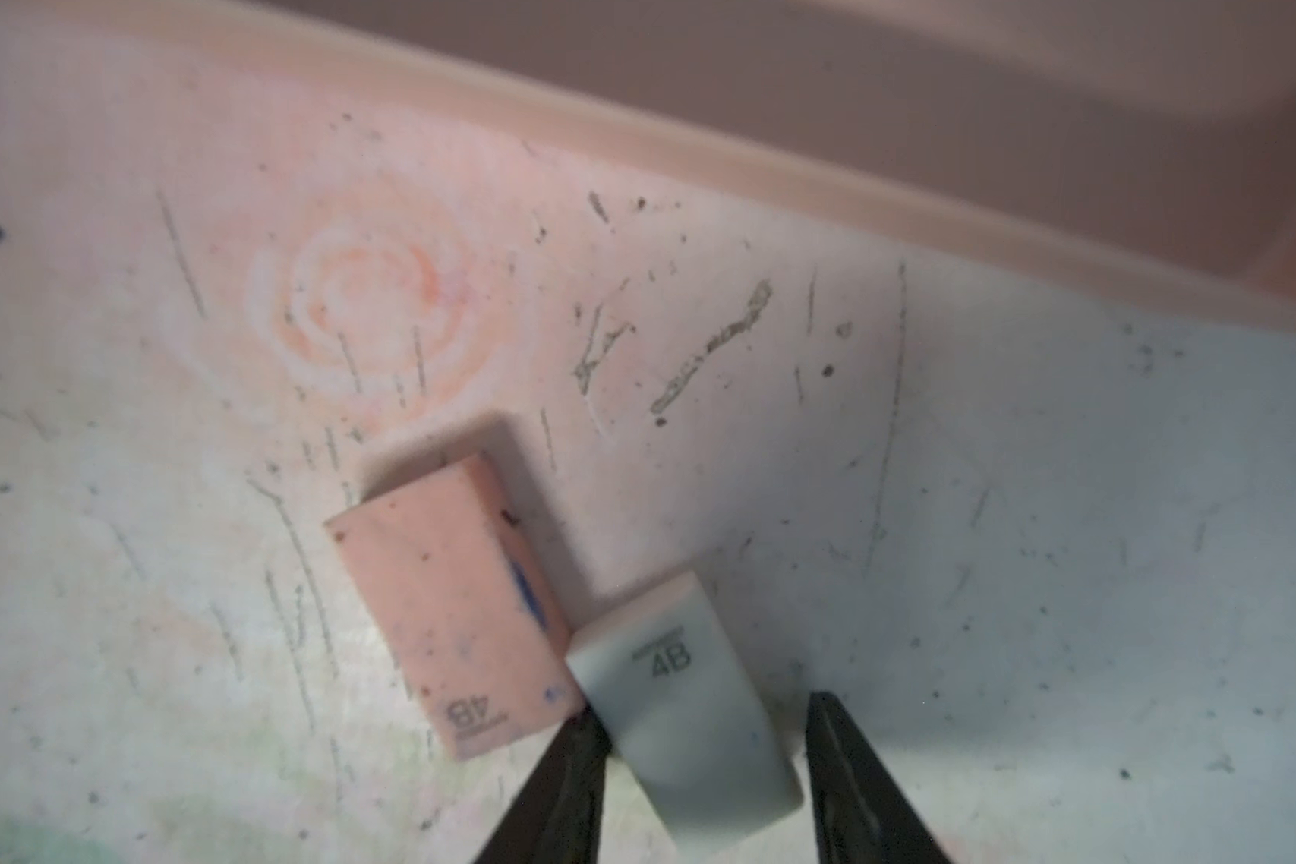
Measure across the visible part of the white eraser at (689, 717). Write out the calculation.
Real size ≈ 2.6 cm
Opposite edges: (620, 755), (752, 684)
Apparent size = √((752 − 620)² + (755 − 684)²) = 150 px
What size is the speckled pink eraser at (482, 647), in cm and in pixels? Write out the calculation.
Real size ≈ 4.4 cm
Opposite edges: (403, 486), (526, 735)
Apparent size = √((526 − 403)² + (735 − 486)²) = 278 px
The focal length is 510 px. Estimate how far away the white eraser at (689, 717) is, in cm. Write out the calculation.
Depth = focal length × real size ÷ apparent size = 510 × 2.6 ÷ 150 = 8.8 cm
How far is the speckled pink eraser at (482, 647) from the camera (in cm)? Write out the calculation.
Depth = focal length × real size ÷ apparent size = 510 × 4.4 ÷ 278 = 8.1 cm
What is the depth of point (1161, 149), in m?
0.085
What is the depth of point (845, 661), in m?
0.098
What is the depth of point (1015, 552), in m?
0.096
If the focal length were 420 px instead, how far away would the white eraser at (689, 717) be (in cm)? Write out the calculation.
Depth = focal length × real size ÷ apparent size = 420 × 2.6 ÷ 150 = 7.3 cm
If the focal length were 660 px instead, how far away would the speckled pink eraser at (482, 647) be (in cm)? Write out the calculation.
Depth = focal length × real size ÷ apparent size = 660 × 4.4 ÷ 278 = 10.4 cm
